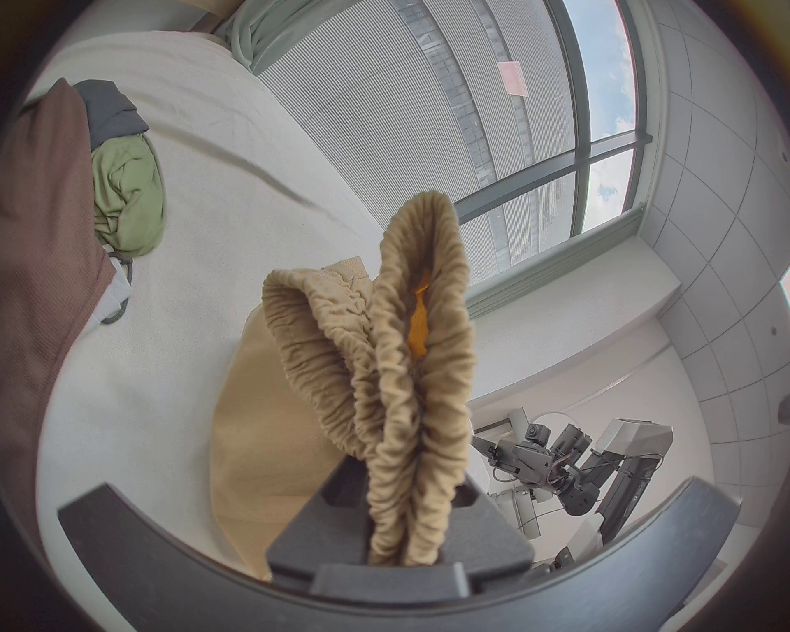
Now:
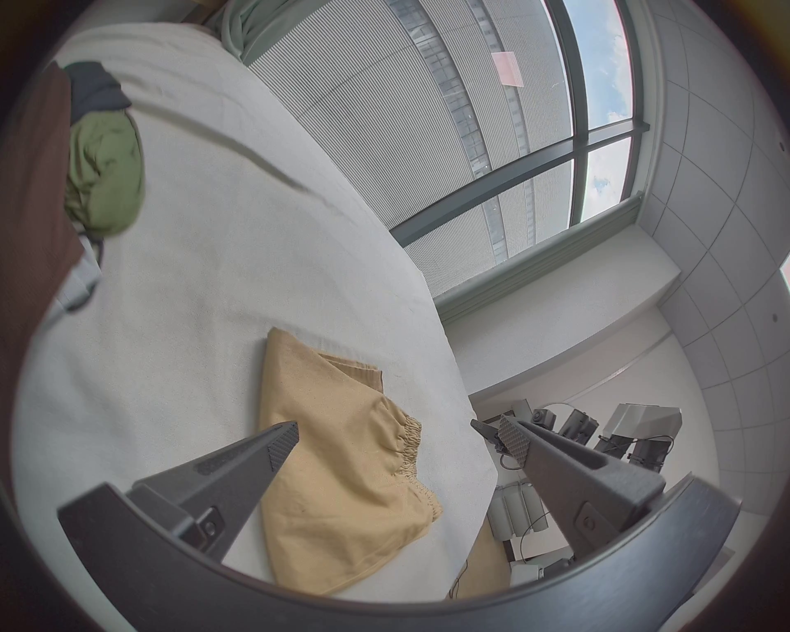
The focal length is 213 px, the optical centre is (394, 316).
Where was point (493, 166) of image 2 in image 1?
[499, 175]
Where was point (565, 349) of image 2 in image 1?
[563, 359]
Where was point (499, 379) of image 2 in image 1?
[497, 385]
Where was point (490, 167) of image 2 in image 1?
[495, 176]
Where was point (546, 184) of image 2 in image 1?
[550, 194]
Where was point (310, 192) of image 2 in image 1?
[316, 205]
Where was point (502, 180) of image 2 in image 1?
[507, 189]
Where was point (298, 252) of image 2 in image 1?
[303, 266]
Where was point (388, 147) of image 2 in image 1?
[394, 156]
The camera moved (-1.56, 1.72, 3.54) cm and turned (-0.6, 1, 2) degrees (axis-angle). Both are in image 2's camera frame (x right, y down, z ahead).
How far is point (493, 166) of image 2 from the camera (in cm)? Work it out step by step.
Match in image 1: (499, 175)
Lens distortion: too large to triangulate
Depth by eye: about 114.7 cm
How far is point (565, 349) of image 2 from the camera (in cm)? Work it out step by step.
Match in image 1: (563, 359)
Lens distortion: too large to triangulate
Depth by eye: about 161.2 cm
